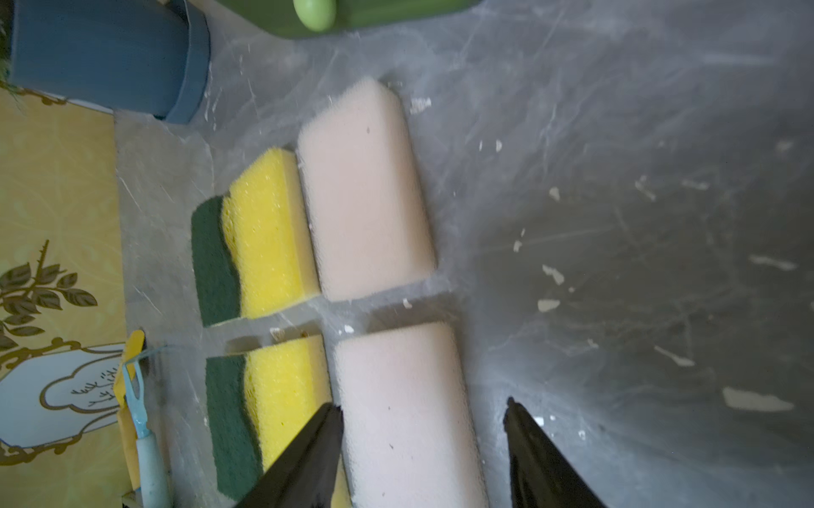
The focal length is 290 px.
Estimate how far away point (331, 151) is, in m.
0.18
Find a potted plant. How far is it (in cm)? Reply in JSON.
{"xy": [114, 53], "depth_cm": 27.4}
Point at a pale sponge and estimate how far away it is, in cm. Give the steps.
Position in the image: (360, 178)
Edge pixels: (341, 97), (382, 290)
Size in pixels = √((382 - 341)² + (290 - 97)²) = 197 px
True size ≈ 11.3 cm
Distance from the camera = focal length · true size / size in pixels = 290 · 11.3 / 197 = 16.6 cm
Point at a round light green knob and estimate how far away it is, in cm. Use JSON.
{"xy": [315, 22], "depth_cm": 17.9}
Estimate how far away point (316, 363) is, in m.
0.21
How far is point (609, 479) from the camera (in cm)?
12.1
